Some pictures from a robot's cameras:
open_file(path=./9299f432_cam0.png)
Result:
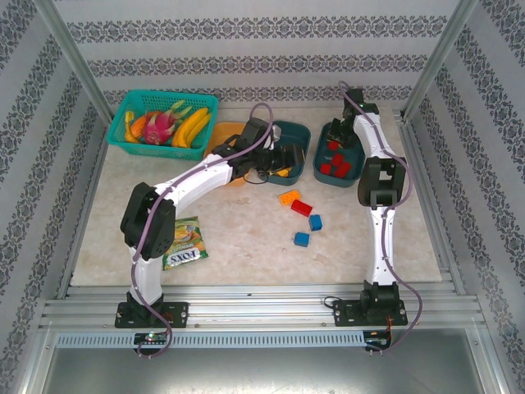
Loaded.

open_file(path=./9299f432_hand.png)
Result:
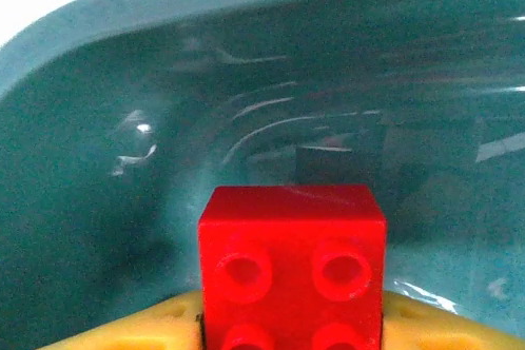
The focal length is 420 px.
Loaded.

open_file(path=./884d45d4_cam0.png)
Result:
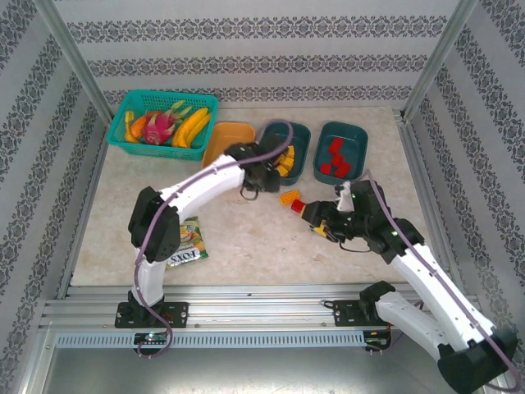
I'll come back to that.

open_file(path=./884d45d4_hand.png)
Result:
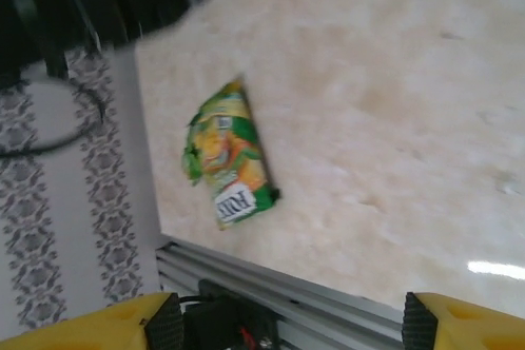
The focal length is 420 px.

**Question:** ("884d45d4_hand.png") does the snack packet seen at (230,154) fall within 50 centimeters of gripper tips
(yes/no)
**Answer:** yes

